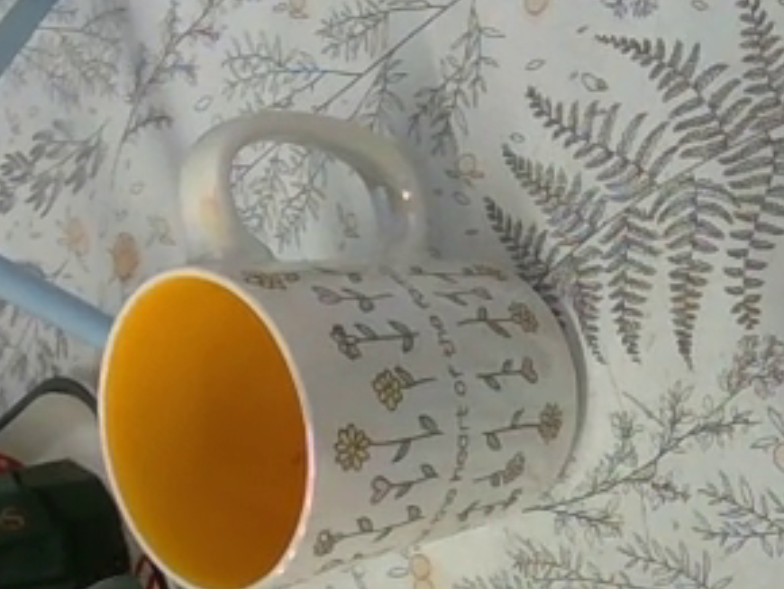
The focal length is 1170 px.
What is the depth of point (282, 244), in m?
0.444
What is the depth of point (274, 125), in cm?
32.4
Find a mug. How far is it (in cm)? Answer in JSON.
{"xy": [333, 393], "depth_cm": 28.2}
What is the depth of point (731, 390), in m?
0.337
